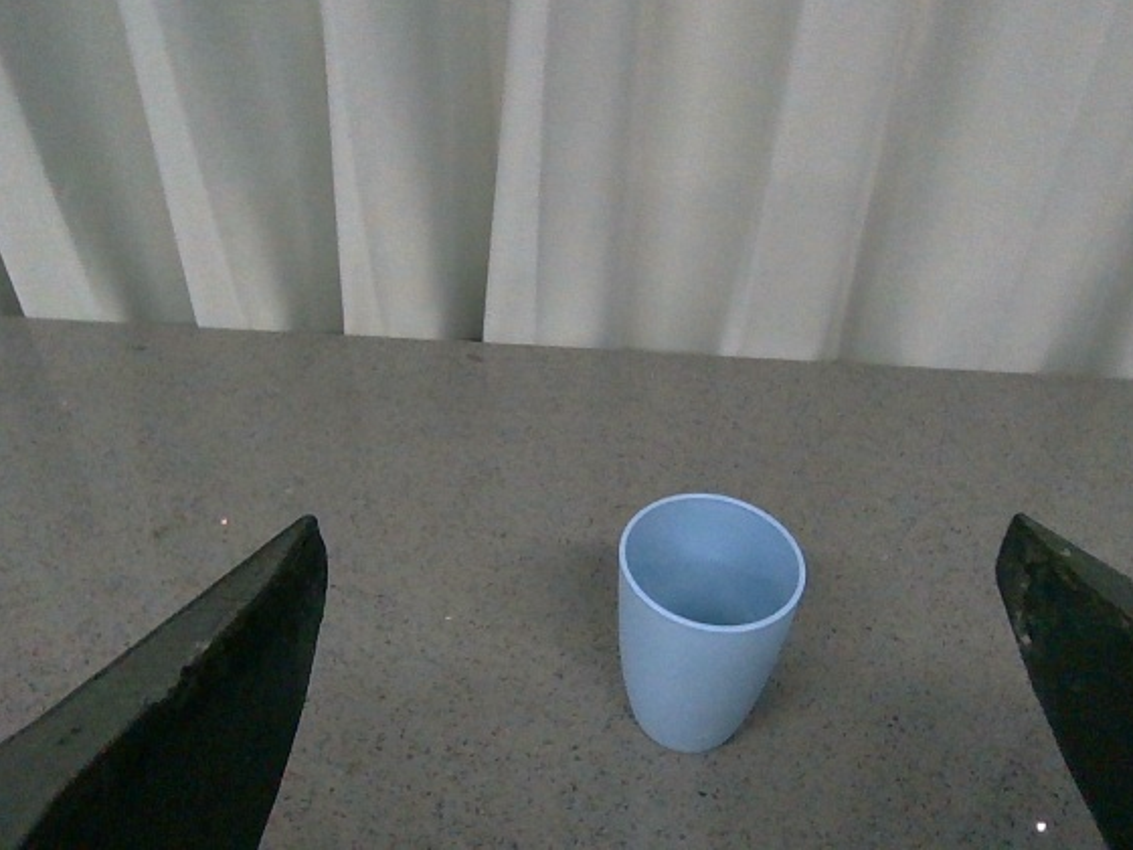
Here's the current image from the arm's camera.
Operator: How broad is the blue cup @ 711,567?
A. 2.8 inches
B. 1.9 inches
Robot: A.
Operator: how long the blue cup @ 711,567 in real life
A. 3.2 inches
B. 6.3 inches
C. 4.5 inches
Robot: C.
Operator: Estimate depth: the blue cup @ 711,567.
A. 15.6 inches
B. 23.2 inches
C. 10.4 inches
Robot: A.
